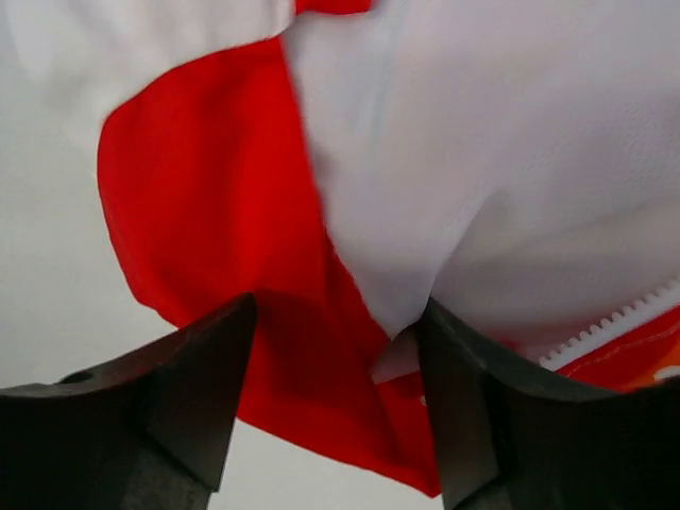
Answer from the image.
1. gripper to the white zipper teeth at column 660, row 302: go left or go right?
Right, no doubt.
